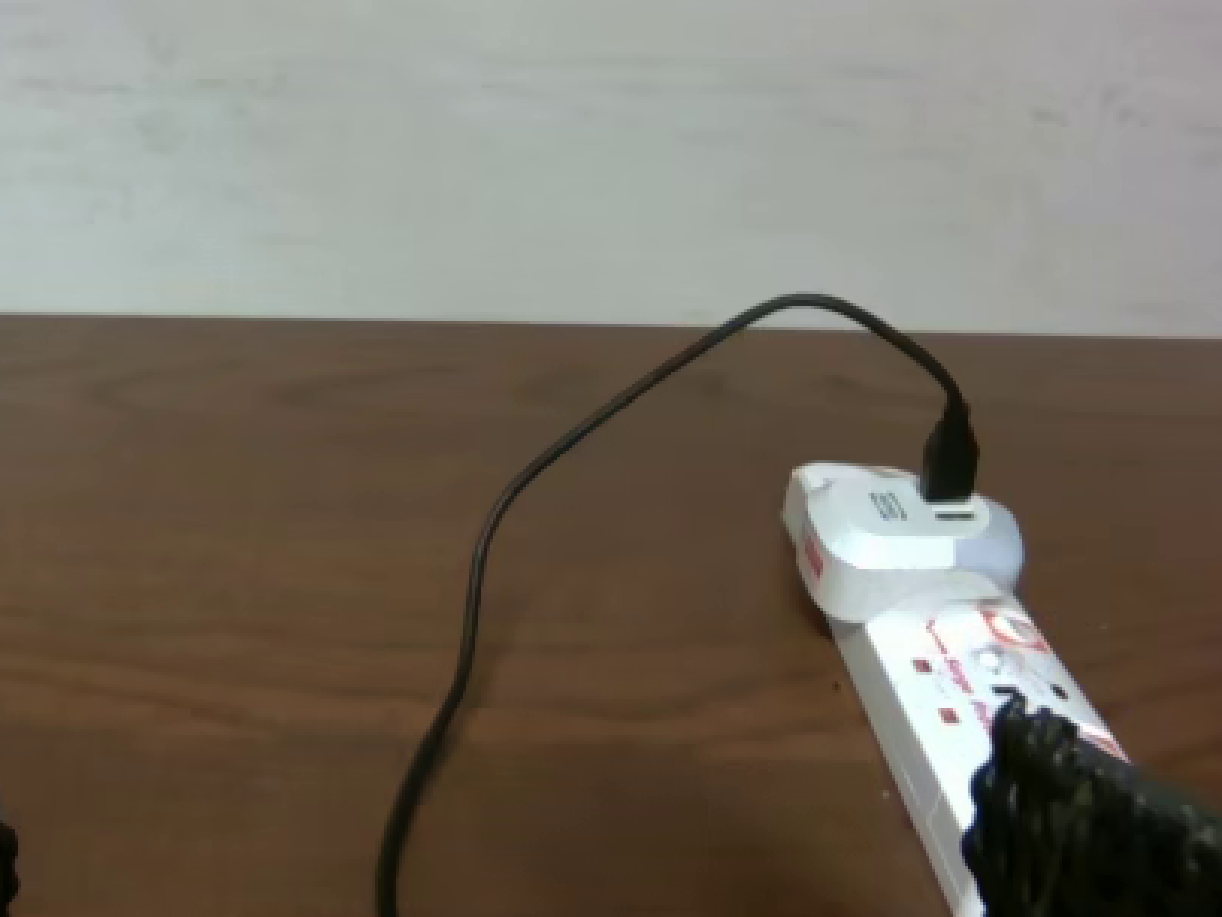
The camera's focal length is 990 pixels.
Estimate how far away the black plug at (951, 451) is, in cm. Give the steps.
Physical span ≈ 3.3 cm
Edges: (944, 500), (958, 404)
Span in pixels = sqrt((958 - 944)^2 + (500 - 404)^2) = 97 px
Distance = focal length * physical span / span in pixels = 990 * 3.3 / 97 = 33.7 cm
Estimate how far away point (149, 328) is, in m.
0.611
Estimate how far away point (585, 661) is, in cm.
35.2
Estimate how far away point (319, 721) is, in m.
0.328
